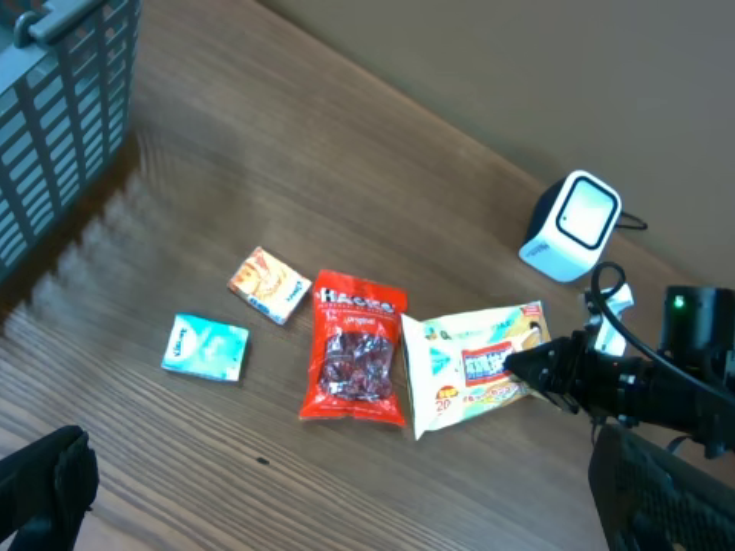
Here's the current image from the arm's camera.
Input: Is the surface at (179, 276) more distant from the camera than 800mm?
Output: nope
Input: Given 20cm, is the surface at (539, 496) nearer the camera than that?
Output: nope
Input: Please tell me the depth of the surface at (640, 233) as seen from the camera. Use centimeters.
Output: 77.8cm
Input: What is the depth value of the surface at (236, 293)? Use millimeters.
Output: 532mm
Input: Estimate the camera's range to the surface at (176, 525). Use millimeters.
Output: 444mm
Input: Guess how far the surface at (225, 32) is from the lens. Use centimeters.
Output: 64.3cm
